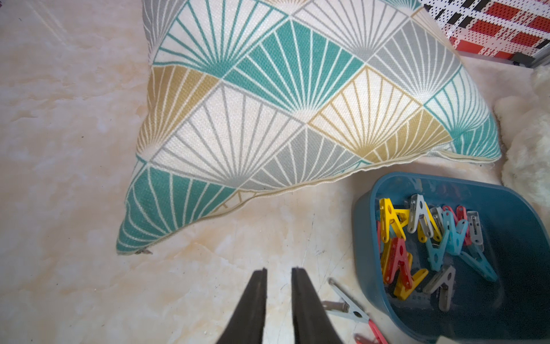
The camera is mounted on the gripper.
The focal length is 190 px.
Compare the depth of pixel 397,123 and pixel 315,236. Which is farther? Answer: Pixel 315,236 is the more distant one.
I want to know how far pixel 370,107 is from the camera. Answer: The depth is 175 millimetres.
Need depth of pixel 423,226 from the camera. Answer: Estimated at 279 millimetres.
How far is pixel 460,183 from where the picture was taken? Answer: Close to 255 millimetres.
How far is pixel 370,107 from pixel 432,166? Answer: Somewhere around 257 millimetres.
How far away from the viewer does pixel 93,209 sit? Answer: I'd estimate 234 millimetres.
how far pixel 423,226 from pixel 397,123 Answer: Roughly 177 millimetres in a straight line.
